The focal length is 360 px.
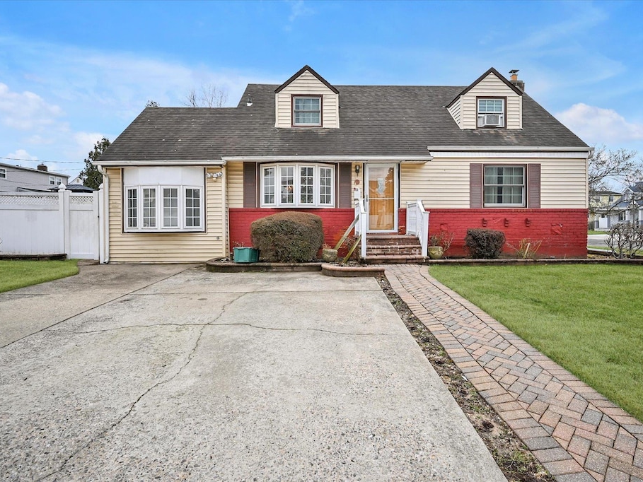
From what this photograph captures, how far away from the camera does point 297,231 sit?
392 inches

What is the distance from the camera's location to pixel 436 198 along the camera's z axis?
12.3m

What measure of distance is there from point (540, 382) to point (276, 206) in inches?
395

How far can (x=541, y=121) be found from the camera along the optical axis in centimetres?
1348

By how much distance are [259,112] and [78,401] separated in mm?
13191

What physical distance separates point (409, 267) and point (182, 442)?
764 centimetres

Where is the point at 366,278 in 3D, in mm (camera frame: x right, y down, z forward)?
(1080, 878, 8460)

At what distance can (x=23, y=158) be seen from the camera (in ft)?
132

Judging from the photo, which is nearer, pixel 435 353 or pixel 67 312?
pixel 435 353

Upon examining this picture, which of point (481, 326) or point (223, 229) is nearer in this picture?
point (481, 326)

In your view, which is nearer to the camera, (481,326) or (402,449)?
(402,449)

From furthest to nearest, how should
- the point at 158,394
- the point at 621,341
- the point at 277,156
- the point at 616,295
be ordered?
the point at 277,156 → the point at 616,295 → the point at 621,341 → the point at 158,394

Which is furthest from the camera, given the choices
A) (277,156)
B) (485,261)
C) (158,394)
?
(277,156)

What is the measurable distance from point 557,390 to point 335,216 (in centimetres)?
971

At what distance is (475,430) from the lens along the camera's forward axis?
2335mm

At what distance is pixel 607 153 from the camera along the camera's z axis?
106ft

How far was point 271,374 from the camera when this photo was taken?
3.25 metres

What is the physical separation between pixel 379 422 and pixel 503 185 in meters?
12.0

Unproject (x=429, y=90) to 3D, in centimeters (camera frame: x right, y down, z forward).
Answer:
(484, -678, 1592)

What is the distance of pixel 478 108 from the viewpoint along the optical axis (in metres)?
13.2

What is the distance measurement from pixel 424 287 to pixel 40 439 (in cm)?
575

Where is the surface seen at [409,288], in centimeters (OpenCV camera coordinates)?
(168, 90, 674)

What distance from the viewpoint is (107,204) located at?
12385 millimetres
